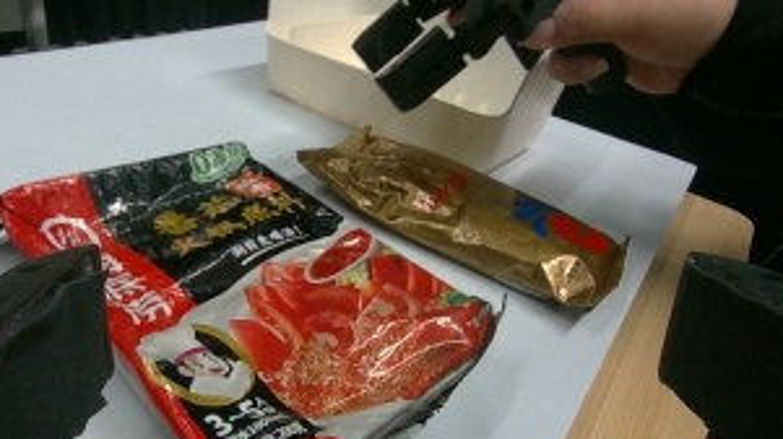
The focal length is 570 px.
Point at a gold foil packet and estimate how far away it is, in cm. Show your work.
Location: (456, 211)
Opposite edges: (323, 148), (615, 285)
Apparent span = √((615 − 323)² + (285 − 148)²) = 323 px
True span ≈ 18.7 cm
Depth = focal length × true span / apparent span = 570 × 18.7 / 323 = 33.0 cm
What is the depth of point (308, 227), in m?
0.284
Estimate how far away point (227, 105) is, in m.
0.458
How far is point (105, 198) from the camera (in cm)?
27.7
